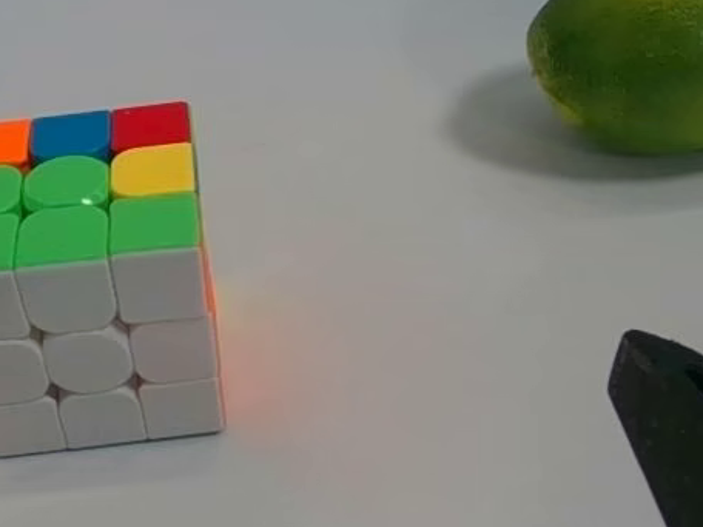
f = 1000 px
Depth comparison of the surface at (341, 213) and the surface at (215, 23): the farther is the surface at (215, 23).
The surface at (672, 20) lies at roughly 10.5 inches from the camera.
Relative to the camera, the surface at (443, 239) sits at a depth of 11.0 inches.
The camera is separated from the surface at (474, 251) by 10.8 inches.
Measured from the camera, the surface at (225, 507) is 8.2 inches away.
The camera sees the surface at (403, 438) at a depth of 8.8 inches.
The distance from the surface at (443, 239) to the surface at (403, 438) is 2.8 inches.
